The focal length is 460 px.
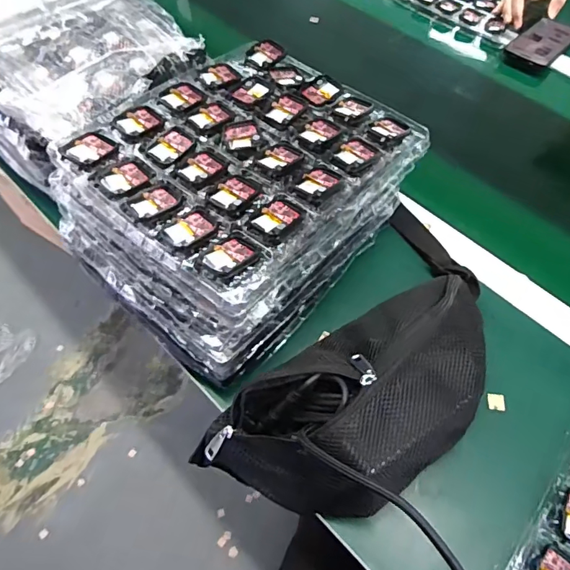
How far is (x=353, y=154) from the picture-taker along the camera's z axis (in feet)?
1.457

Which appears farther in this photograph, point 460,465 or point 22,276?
point 22,276

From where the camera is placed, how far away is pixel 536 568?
362 millimetres

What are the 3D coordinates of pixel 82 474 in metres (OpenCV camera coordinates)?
(-0.450, 0.428, 1.136)

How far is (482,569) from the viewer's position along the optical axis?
37.6 cm

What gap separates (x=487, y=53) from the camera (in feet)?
2.570

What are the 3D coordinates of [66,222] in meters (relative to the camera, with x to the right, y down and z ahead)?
(-0.233, -0.069, 0.533)

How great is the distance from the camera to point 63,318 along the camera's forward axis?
1.361m

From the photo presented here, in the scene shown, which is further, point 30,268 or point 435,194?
point 30,268

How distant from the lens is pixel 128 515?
1080mm

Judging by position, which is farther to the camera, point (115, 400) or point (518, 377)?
point (115, 400)

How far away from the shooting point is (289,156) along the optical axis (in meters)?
0.450

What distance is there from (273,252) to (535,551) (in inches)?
13.13

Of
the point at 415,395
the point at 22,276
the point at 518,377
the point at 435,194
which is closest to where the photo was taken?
the point at 415,395

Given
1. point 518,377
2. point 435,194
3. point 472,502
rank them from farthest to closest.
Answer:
point 435,194 → point 518,377 → point 472,502

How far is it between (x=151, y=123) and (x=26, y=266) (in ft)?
3.545

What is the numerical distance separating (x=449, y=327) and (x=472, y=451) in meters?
0.133

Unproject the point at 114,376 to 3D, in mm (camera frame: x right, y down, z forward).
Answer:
(-426, 230, 1259)

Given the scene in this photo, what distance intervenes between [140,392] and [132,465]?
17.3 centimetres

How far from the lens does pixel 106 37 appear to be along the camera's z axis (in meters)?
0.602

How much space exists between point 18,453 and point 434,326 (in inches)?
44.03

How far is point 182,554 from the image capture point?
3.386ft

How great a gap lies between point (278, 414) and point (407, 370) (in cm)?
11.1
